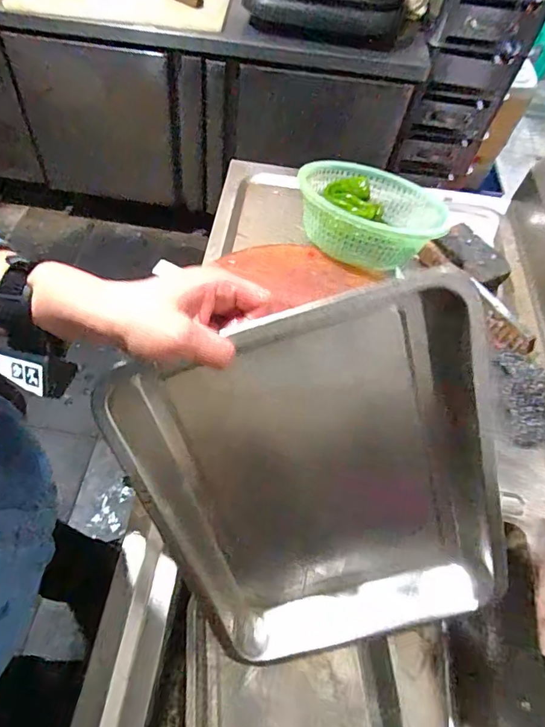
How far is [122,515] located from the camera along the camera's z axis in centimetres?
128.3

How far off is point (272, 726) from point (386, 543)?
1.084ft

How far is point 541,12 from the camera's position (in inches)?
46.66

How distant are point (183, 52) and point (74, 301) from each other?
1.154 meters

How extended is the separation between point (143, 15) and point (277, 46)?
43.5 cm

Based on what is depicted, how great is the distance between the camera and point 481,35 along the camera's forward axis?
4.071 ft

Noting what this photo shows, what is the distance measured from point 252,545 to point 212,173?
49.87 inches

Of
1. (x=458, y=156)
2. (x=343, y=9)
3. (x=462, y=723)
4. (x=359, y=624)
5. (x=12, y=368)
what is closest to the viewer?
(x=12, y=368)

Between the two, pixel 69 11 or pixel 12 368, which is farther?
pixel 69 11

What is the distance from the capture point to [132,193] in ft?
5.314

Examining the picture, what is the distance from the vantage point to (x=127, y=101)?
1.344 metres

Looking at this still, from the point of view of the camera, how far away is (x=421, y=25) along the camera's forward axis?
1.247m

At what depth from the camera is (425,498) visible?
54.2cm

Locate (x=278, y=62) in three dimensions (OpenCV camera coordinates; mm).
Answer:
(12, -817, 1182)

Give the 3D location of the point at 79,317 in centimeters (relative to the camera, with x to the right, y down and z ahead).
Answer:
(-13.2, -3.3, 30.4)

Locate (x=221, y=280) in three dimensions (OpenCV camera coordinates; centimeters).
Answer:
(-3.6, -5.8, 30.9)

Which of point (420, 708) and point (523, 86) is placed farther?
point (523, 86)

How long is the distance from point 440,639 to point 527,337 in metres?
0.466

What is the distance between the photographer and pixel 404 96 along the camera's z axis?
4.073ft

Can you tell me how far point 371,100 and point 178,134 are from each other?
59.0 centimetres

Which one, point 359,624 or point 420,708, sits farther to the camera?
point 420,708

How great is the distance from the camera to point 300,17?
3.711ft

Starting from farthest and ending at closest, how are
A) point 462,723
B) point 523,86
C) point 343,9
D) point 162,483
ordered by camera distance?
point 523,86 > point 343,9 > point 462,723 > point 162,483
